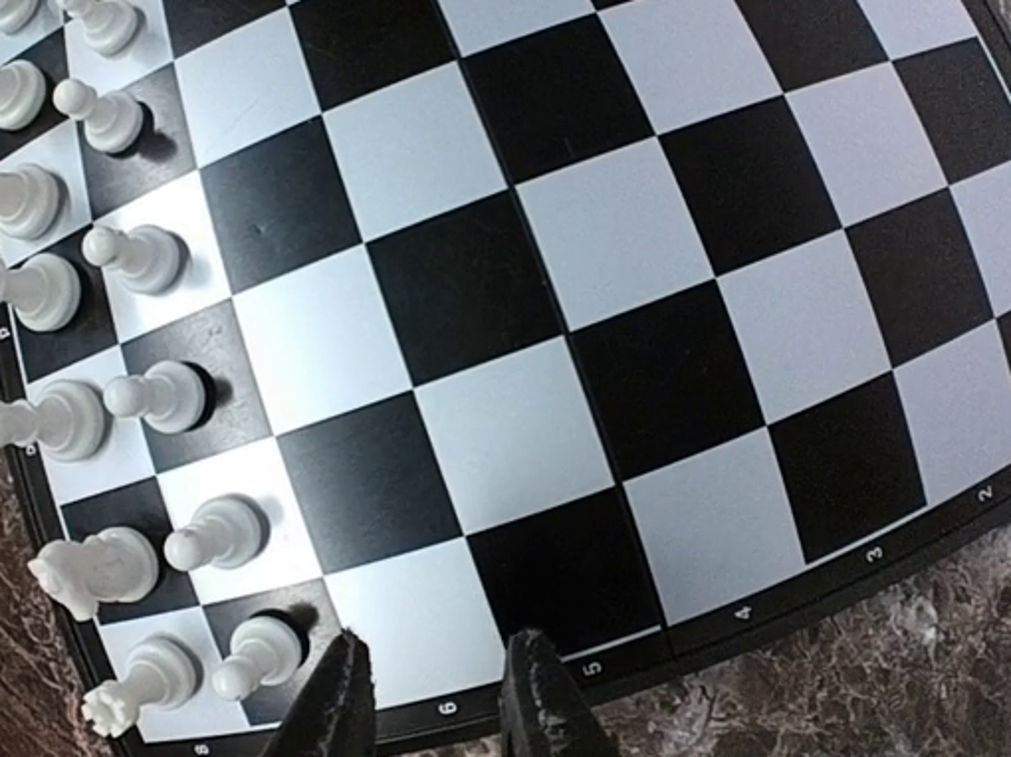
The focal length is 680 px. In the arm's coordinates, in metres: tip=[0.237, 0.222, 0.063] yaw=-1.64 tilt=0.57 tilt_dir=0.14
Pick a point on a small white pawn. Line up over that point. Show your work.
Small white pawn: at (169, 395)
Going straight down, the gripper lands at: (462, 594)
Gap right in the picture ≈ -0.060 m
Gap up in the picture ≈ 0.041 m
Picture right, in the arm's axes = (cos(yaw), sin(yaw)) = (cos(-1.64), sin(-1.64)) = (-0.069, -0.998)
Picture up, in the arm's axes = (-sin(yaw), cos(yaw)) = (0.998, -0.069)
Move = gap right · picture right + gap up · picture up = -0.060 · (-0.069, -0.998) + 0.041 · (0.998, -0.069) = (0.045, 0.057) m
Target = tip + move = (0.237, 0.222) + (0.045, 0.057) = (0.282, 0.279) m
Distance to move = √(0.045² + 0.057²) = 0.073 m
Lined up before the move (within 0.02 m)? 0.073 ≥ 0.02, so no
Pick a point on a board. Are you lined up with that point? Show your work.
Board: at (615, 187)
Going straight down, the gripper lands at: (462, 594)
Gap right in the picture ≈ 0.031 m
Gap up in the picture ≈ 0.082 m
Picture right, in the arm's axes = (cos(yaw), sin(yaw)) = (cos(-1.64), sin(-1.64)) = (-0.069, -0.998)
Picture up, in the arm's axes = (-sin(yaw), cos(yaw)) = (0.998, -0.069)
Move = gap right · picture right + gap up · picture up = 0.031 · (-0.069, -0.998) + 0.082 · (0.998, -0.069) = (0.080, -0.037) m
Target = tip + move = (0.237, 0.222) + (0.080, -0.037) = (0.317, 0.185) m
Distance to move = √(0.080² + (-0.037)²) = 0.088 m
Lined up (within 0.02 m)? 0.088 ≥ 0.02, so no
